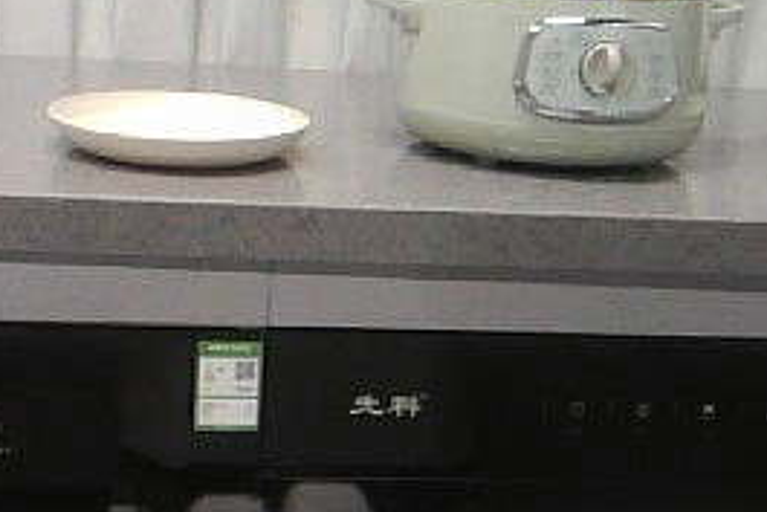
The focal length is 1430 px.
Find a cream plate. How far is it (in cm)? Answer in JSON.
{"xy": [151, 140], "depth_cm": 97.8}
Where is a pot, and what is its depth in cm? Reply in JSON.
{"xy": [531, 76], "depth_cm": 102.1}
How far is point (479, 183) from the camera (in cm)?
102.4
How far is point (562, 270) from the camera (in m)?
0.96
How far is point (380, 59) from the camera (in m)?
1.54
